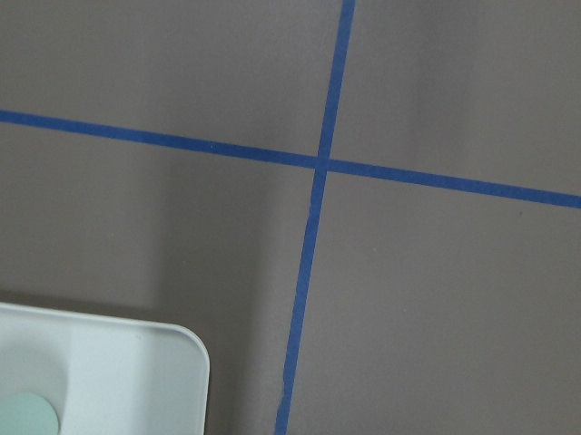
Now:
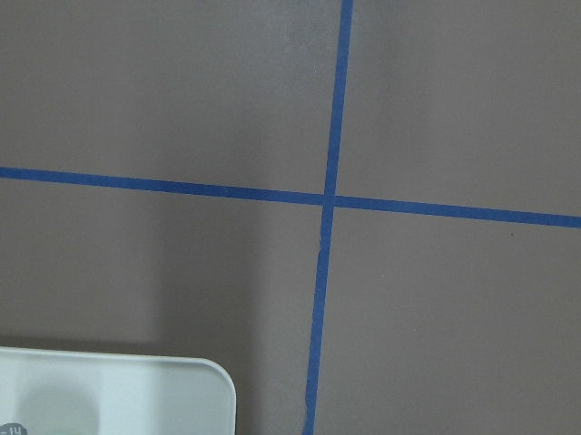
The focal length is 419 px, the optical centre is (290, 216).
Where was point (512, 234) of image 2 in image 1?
[520, 213]
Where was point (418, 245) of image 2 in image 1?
[415, 218]
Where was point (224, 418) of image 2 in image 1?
[196, 388]
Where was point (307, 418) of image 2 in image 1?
[284, 394]
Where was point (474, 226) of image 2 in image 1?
[479, 201]
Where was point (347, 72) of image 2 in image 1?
[350, 23]
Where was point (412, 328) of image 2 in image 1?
[403, 308]
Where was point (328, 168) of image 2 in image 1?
[323, 128]
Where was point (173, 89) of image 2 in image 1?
[160, 33]
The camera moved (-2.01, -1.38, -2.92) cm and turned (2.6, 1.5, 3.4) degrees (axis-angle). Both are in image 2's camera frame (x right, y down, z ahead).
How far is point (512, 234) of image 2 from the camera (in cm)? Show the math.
In image 1: (520, 213)
Lens distortion: small
Without the rotation = (520, 213) rotated by (-2.6, -1.5, -3.4) degrees = (506, 219)
Disparity in y = 219 − 234 = -15 px
Pixels from centre = 219 − 216 = 3 px
Depth = (focal length × move down − pixels from centre × move ahead) ÷ disparity = (419 × (-1.38) − 3 × (-2.92)) ÷ (-15) = (-578.22 − (-8.76)) ÷ (-15) = -569.46 ÷ (-15) = 38.0 cm
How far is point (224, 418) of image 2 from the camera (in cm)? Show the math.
In image 1: (196, 388)
Lens distortion: small
Without the rotation = (196, 388) rotated by (-2.6, -1.5, -3.4) degrees = (194, 418)
Disparity in x = 194 − 224 = -30 px
Pixels from centre = 194 − 290 = -96 px
Depth = (focal length × move right − pixels from centre × move ahead) ÷ disparity = (419 × (-2.01) − (-96) × (-2.92)) ÷ (-30) = (-842.19 − 280.32) ÷ (-30) = -1122.51 ÷ (-30) = 37.4 cm
